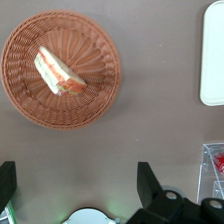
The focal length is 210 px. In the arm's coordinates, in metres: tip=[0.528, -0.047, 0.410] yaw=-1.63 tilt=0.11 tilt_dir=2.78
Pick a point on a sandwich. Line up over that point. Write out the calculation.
Sandwich: pixel (59, 72)
Where the gripper would land: (93, 77)
Offset right in the picture ≈ -0.070 m
Offset up in the picture ≈ 0.029 m
Picture right, in the arm's axes = (cos(yaw), sin(yaw)) = (cos(-1.63), sin(-1.63)) = (-0.059, -0.998)
Picture up, in the arm's axes = (-sin(yaw), cos(yaw)) = (0.998, -0.059)
Move = offset right × picture right + offset up × picture up = -0.070 × (-0.059, -0.998) + 0.029 × (0.998, -0.059) = (0.033, 0.068) m
Target = tip + move = (0.528, -0.047) + (0.033, 0.068) = (0.561, 0.021) m
Distance to move = √(0.033² + 0.068²) = 0.076 m
Lined up to begin with (within 0.02 m)? 0.076 ≥ 0.02, so no
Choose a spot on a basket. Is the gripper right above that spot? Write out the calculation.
Basket: pixel (23, 98)
Where the gripper would land: (93, 77)
Offset right in the picture ≈ -0.184 m
Offset up in the picture ≈ -0.053 m
Picture right, in the arm's axes = (cos(yaw), sin(yaw)) = (cos(-1.63), sin(-1.63)) = (-0.059, -0.998)
Picture up, in the arm's axes = (-sin(yaw), cos(yaw)) = (0.998, -0.059)
Move = offset right × picture right + offset up × picture up = -0.184 × (-0.059, -0.998) + (-0.053) × (0.998, -0.059) = (-0.042, 0.187) m
Target = tip + move = (0.528, -0.047) + (-0.042, 0.187) = (0.486, 0.140) m
Distance to move = √((-0.042)² + 0.187²) = 0.192 m
Lined up (within 0.02 m)? 0.192 ≥ 0.02, so no
